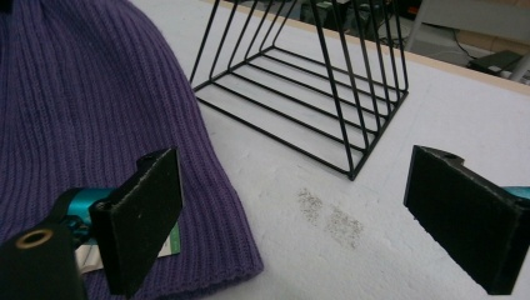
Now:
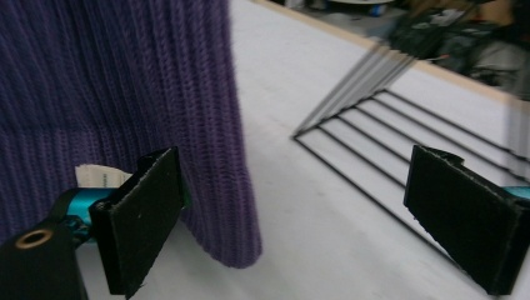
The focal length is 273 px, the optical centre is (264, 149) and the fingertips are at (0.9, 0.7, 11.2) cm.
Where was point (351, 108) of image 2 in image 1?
[243, 64]
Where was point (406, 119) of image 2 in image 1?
[302, 71]
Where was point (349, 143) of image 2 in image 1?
[248, 95]
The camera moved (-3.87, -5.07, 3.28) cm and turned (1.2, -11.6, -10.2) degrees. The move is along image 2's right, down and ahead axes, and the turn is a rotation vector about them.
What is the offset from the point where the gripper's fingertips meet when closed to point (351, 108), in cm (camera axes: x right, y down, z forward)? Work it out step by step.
Match in image 1: (243, 64)
Lens distortion: small
With the camera's turn undone = (243, 64) rotated by (-1.2, 11.6, 10.2) degrees = (313, 72)
Shift in x = 313 − 351 = -38 px
Pixels from centre = 313 − 264 = 49 px
Depth = (focal length × move right − pixels from centre × move ahead) / shift = (273 × (-3.87) − 49 × 3.28) / (-38) = (-1056.51 − 160.72) / (-38) = -1217.23 / (-38) = 32.0 cm
Right of the camera = (x − centre x) × depth / focal length = (351 − 264) × 32.0 / 273 = 10.2 cm
Down from the camera = (y − centre y) × depth / focal length = (108 − 149) × 32.0 / 273 = -4.8 cm
From the fingertips = (right, down, depth) − fingertips = (10.2, -4.8, 32.0) − (0.9, 0.7, 11.2) = (9.3, -5.5, 20.8) cm
Would closing now pinch that exact spot? no
